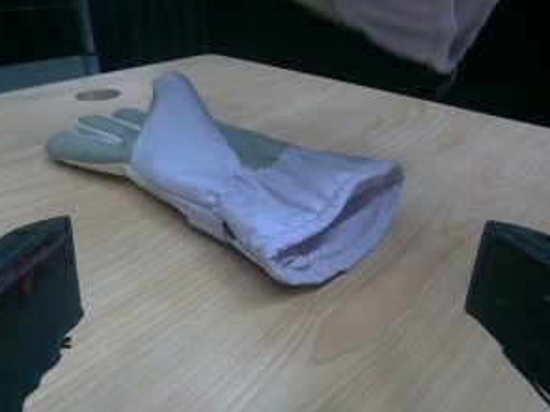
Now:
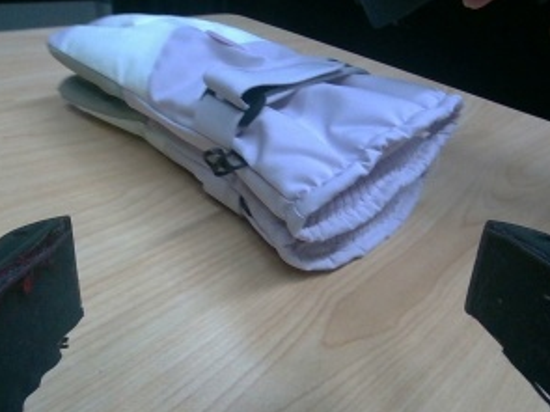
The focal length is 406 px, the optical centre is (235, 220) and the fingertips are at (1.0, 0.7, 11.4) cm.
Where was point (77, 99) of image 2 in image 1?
[62, 154]
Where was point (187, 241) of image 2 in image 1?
[176, 275]
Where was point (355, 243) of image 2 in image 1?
[340, 258]
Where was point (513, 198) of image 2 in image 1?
[491, 199]
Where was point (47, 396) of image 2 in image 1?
out of view
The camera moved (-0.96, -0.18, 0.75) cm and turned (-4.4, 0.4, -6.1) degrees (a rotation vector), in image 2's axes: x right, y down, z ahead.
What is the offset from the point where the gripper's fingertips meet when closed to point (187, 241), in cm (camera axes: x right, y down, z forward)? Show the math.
Same point in image 1: (176, 275)
Lens distortion: small
With the camera's turn undone = (176, 275) rotated by (4.4, -0.4, 6.1) degrees = (170, 237)
Shift in x = 170 − 187 = -17 px
Pixels from centre = 170 − 235 = -65 px
Depth = (focal length × move right − pixels from centre × move ahead) ÷ shift = (406 × (-0.96) − (-65) × 0.75) ÷ (-17) = (-389.76 − (-48.75)) ÷ (-17) = -341.01 ÷ (-17) = 20.1 cm
Right of the camera = (x − centre x) × depth ÷ focal length = (187 − 235) × 20.1 ÷ 406 = -2.4 cm
Down from the camera = (y − centre y) × depth ÷ focal length = (241 − 220) × 20.1 ÷ 406 = 1.0 cm
From the fingertips = (right, down, depth) − fingertips = (-2.4, 1.0, 20.1) − (1.0, 0.7, 11.4) = (-3.4, 0.3, 8.7) cm
Between the fingers? no
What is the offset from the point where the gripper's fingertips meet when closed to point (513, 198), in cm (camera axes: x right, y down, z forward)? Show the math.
Same point in image 1: (491, 199)
Lens distortion: small
With the camera's turn undone = (491, 199) rotated by (4.4, -0.4, 6.1) degrees = (491, 195)
Shift in x = 491 − 513 = -22 px
Pixels from centre = 491 − 235 = 256 px
Depth = (focal length × move right − pixels from centre × move ahead) ÷ shift = (406 × (-0.96) − 256 × 0.75) ÷ (-22) = (-389.76 − 192) ÷ (-22) = -581.76 ÷ (-22) = 26.4 cm
Right of the camera ≈ 18.3 cm
Down from the camera ≈ -1.4 cm
From the fingertips = (right, down, depth) − fingertips = (18.3, -1.4, 26.4) − (1.0, 0.7, 11.4) = (17.3, -2.1, 15.0) cm
Between the fingers? no
